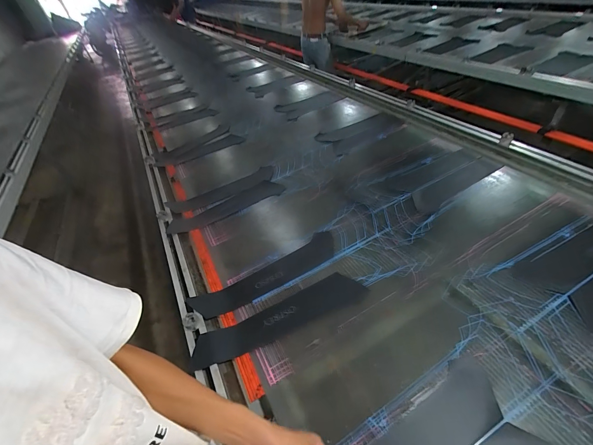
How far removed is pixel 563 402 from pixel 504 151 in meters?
0.98

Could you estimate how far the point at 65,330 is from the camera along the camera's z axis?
0.27m

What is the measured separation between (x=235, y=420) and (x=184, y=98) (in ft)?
7.79

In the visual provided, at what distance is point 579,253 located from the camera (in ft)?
2.48

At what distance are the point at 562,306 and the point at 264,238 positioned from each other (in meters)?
0.79

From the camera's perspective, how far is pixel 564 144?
1891mm

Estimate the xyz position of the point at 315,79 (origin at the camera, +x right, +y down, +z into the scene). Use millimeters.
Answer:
(141, -1043, 2035)

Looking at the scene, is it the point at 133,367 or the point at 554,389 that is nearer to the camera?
the point at 133,367

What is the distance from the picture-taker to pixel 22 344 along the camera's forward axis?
219 mm

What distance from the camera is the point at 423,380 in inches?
22.78

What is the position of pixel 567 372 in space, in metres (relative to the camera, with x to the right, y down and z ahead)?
(0.552, 0.304, 0.565)

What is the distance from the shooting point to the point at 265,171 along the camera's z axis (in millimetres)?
1209

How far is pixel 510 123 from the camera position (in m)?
2.03

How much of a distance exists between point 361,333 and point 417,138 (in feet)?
3.15

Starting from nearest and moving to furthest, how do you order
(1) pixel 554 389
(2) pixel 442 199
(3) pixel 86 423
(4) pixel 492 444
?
(3) pixel 86 423 → (4) pixel 492 444 → (1) pixel 554 389 → (2) pixel 442 199

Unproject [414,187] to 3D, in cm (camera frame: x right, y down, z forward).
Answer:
(43.8, -12.9, 102.8)

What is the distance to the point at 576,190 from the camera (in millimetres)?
950

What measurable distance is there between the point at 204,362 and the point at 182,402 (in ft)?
0.91

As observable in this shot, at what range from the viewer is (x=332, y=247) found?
2.831ft

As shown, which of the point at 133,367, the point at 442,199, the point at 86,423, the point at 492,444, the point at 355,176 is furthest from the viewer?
the point at 355,176

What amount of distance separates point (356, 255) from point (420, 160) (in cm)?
57.8

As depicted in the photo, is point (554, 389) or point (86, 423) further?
point (554, 389)

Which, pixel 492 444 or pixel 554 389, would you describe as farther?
pixel 554 389
